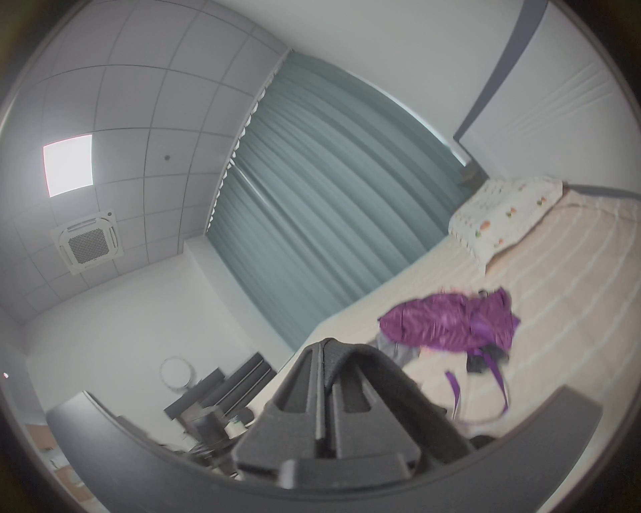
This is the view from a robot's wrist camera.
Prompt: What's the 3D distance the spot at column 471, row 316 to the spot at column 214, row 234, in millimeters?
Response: 3495

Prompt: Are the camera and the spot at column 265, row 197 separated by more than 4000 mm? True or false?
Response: false

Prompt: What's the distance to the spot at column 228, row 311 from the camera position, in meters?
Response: 2.54

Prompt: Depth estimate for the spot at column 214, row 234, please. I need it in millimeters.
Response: 2888

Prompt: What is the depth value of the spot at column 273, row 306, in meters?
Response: 2.62

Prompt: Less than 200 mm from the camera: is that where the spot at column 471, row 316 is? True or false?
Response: false

